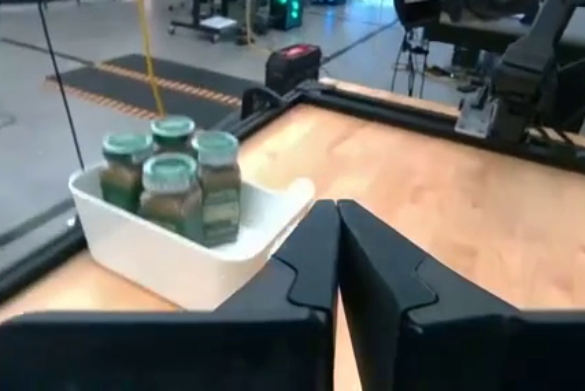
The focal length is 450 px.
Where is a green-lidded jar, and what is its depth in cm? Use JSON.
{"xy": [214, 144], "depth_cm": 40.7}
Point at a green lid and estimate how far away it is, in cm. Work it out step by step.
Pixel: (169, 169)
Opposite edges: (143, 172), (196, 172)
Span in pixels = 196 - 143 = 53 px
Real span ~ 4.2 cm
Depth = focal length * real span / span in pixels = 450 * 4.2 / 53 = 35.7 cm
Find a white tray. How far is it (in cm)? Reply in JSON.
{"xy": [191, 273], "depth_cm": 34.2}
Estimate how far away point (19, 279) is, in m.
0.374
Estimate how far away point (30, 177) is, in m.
2.090
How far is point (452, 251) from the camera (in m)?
0.476
